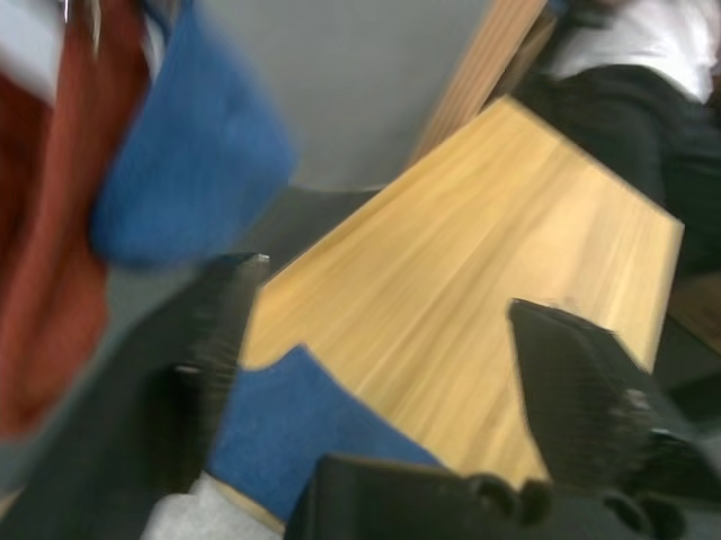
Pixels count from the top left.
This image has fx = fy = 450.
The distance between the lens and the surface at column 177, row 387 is 6.5 centimeters.
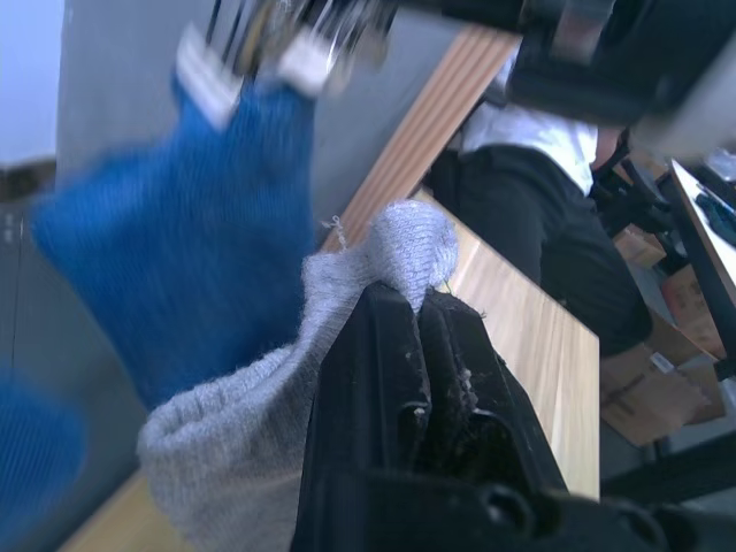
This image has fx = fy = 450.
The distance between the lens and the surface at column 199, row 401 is 9.2 centimeters.
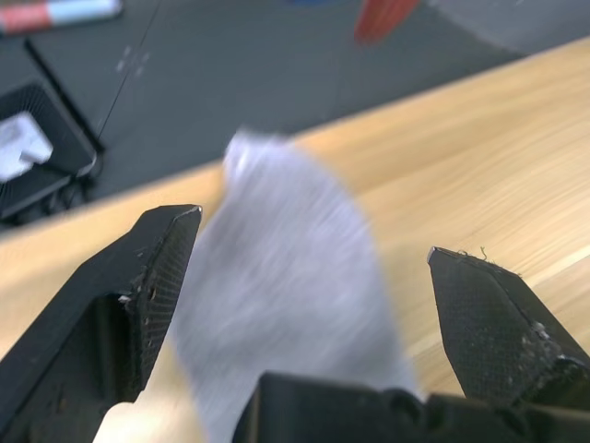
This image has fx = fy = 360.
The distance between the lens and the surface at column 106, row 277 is 6.5 centimeters.
